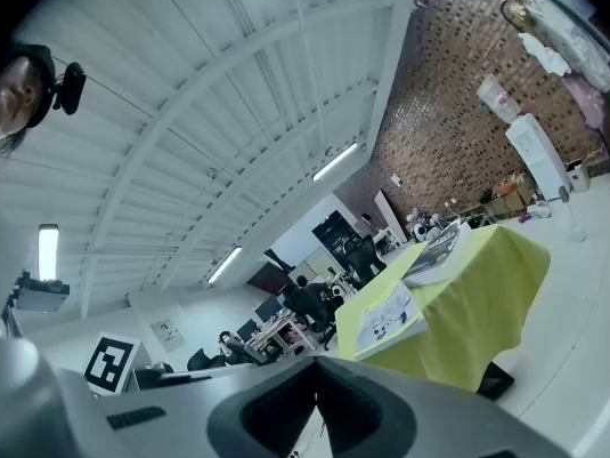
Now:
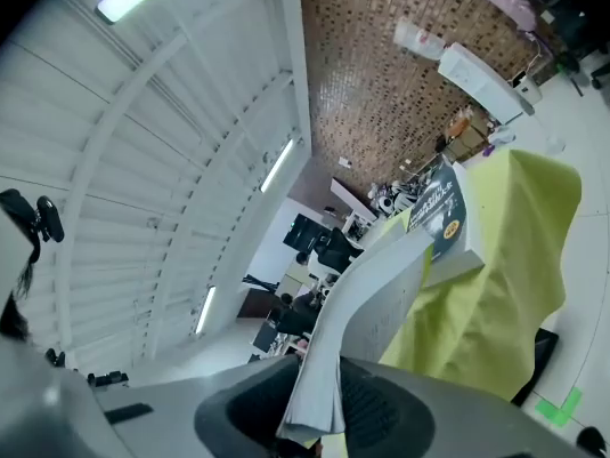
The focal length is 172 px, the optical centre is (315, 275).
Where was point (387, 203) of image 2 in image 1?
[420, 231]
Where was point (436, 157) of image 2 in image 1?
[479, 206]
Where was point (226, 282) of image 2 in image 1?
[250, 248]
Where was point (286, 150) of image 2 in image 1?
[348, 150]
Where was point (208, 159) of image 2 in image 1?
[278, 135]
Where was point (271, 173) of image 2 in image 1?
[328, 166]
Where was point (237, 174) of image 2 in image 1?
[298, 156]
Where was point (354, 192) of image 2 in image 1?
[394, 209]
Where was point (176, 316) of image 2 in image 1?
[197, 261]
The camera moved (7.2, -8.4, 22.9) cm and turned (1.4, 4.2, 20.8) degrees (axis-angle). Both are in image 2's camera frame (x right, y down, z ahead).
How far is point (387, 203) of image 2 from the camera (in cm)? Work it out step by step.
Match in image 1: (420, 231)
Lens distortion: too large to triangulate
Estimated depth ≈ 342.6 cm
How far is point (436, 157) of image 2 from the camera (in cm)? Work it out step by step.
Match in image 1: (479, 206)
Lens distortion: too large to triangulate
Estimated depth ≈ 204.3 cm
